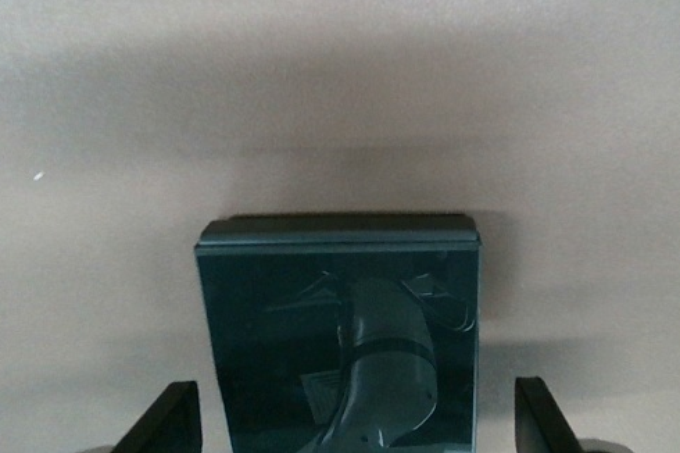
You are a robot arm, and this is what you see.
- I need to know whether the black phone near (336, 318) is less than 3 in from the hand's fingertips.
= Yes.
